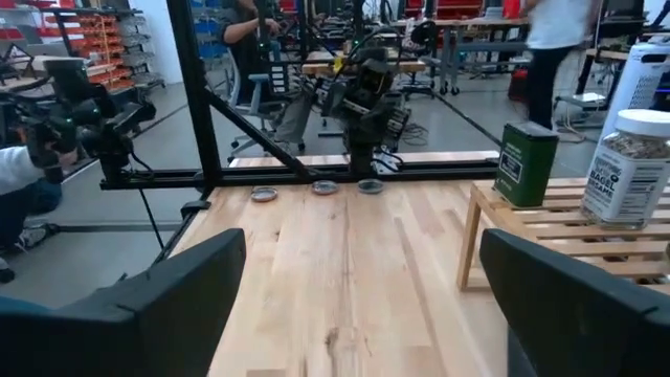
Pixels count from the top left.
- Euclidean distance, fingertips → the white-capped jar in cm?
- approximately 31.1 cm
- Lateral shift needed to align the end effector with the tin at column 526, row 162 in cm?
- right by 18.7 cm
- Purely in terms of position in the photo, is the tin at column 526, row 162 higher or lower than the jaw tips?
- higher
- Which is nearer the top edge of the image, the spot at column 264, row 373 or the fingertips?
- the fingertips
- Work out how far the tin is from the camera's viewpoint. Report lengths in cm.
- approximately 34.7 cm
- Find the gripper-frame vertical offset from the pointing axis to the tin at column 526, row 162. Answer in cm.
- down by 4.3 cm
